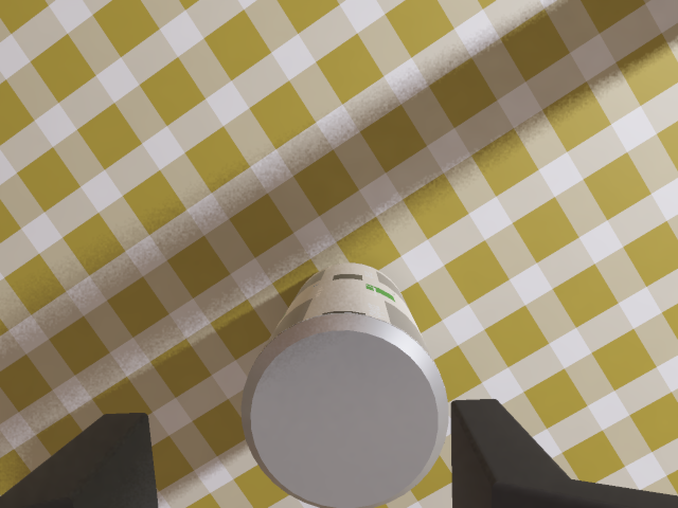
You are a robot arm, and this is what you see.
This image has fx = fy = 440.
[request] how much further does the gripper need to advance to be level with the spot at pixel (625, 319)
Use cm.
[reply] 17.4 cm
[request] Are your fingers closer to the spot at pixel (338, 332) or the spot at pixel (673, 289)?
[reply] The spot at pixel (338, 332)
[request] Give the lateral move that would center the gripper on the can. Use cm.
[reply] Right by 0.8 cm
[request] Approach-axis distance from fingertips to the can, please. Use cm.
[reply] 5.6 cm
